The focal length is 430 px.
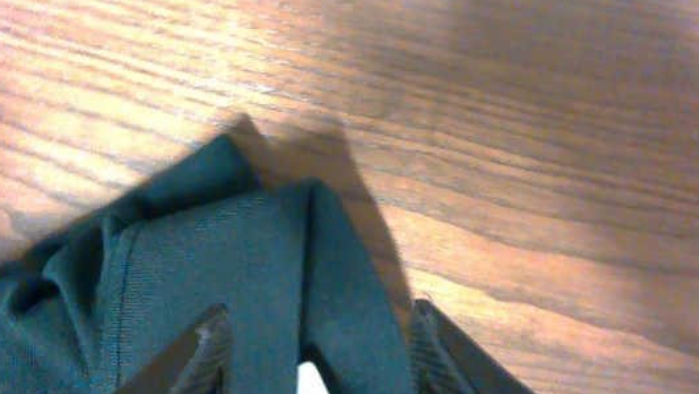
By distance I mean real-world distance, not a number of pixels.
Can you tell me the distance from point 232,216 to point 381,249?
7.4 centimetres

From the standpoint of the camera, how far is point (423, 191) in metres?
0.202

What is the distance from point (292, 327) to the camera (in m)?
0.154

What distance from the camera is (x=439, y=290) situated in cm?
20.5

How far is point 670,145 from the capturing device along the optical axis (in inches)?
8.42

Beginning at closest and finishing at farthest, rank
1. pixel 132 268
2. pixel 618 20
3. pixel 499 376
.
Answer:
pixel 499 376 → pixel 132 268 → pixel 618 20

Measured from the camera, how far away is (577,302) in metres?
0.213

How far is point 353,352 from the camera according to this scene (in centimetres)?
18.7

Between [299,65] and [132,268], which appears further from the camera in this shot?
[299,65]

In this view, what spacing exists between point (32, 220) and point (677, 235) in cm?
30.4

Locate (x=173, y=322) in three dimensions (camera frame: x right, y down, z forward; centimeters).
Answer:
(-6.2, 4.4, 14.8)

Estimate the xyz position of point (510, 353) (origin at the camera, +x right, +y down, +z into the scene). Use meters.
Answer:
(0.076, 0.074, 0.211)

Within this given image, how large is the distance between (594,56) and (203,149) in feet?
0.620

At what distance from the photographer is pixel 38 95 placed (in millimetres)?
182

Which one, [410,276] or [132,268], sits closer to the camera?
[132,268]

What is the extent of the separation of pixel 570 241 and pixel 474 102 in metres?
0.081

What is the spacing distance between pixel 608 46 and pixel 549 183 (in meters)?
0.071

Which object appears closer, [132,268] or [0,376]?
[132,268]

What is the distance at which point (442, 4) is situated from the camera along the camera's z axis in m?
0.199

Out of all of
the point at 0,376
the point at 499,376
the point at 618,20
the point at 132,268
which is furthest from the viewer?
the point at 618,20

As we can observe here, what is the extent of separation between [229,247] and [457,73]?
130mm

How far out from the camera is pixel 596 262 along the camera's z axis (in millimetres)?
213

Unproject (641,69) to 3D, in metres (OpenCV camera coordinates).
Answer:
(0.139, -0.061, 0.210)
